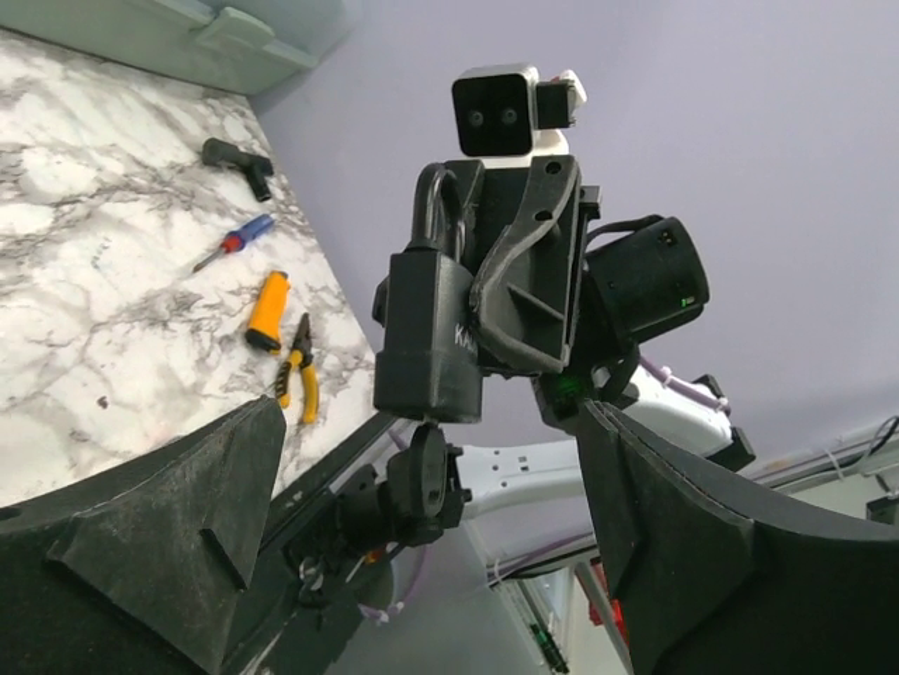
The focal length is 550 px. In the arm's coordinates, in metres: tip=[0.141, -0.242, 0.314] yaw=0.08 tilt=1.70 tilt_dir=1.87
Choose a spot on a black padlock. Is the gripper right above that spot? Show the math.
Black padlock: at (429, 378)
Spot straight below the gripper: (427, 414)
Offset right in the image: about -0.004 m
Offset up in the image: about 0.009 m
Image right, in the arm's axes = (cos(yaw), sin(yaw)) = (cos(0.08), sin(0.08)) = (0.997, 0.080)
Image up, in the arm's axes = (-sin(yaw), cos(yaw)) = (-0.080, 0.997)
Move = offset right * image right + offset up * image up = -0.004 * (0.997, 0.080) + 0.009 * (-0.080, 0.997) = (-0.005, 0.009) m
Goal = tip + move = (0.141, -0.242) + (-0.005, 0.009) = (0.136, -0.233) m
Distance to move = sqrt((-0.005)^2 + 0.009^2) = 0.010 m
Lined up (within 0.02 m)? 0.010 < 0.02, so yes
